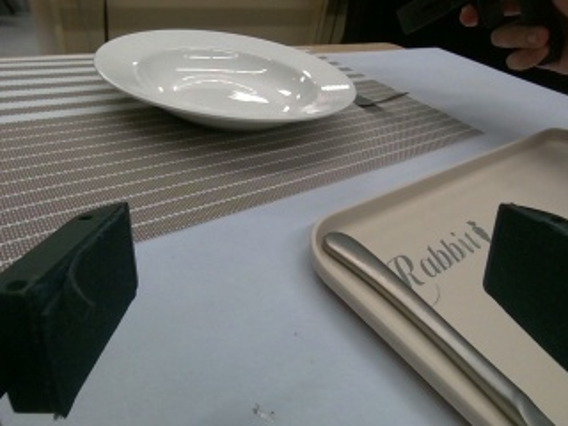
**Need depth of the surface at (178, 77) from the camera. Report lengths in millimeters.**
346

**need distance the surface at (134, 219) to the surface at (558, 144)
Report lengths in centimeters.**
41.4

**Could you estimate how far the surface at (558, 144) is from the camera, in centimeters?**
39.8

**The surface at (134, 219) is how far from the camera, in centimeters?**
20.2

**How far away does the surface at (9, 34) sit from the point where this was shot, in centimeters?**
237.1

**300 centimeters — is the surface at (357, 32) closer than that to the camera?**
yes

